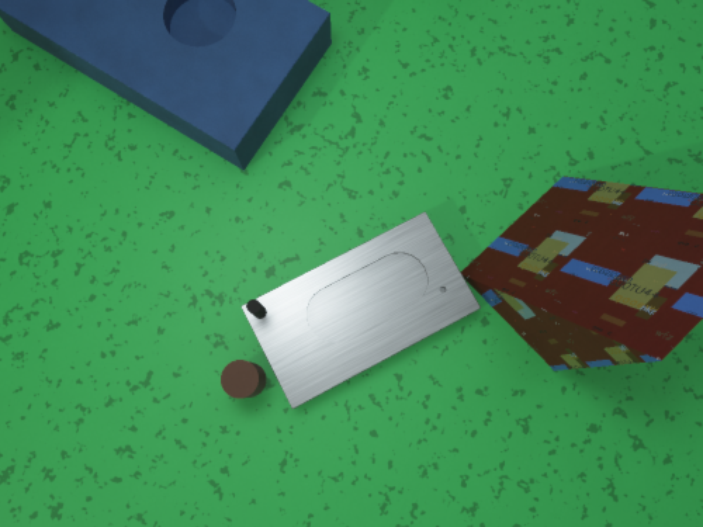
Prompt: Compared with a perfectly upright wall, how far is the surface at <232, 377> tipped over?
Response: 90 degrees

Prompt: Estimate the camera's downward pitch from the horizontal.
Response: 78 degrees

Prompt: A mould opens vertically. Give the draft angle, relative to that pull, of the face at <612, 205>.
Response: 33 degrees

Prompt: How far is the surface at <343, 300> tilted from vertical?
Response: 90 degrees

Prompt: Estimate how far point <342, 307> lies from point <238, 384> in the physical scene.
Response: 8.3 centimetres

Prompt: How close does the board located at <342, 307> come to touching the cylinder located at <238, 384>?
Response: 0.6 centimetres

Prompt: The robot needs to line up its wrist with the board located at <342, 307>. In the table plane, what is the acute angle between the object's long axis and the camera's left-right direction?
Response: 28 degrees

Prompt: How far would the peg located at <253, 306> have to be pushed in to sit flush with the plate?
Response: 3.0 centimetres

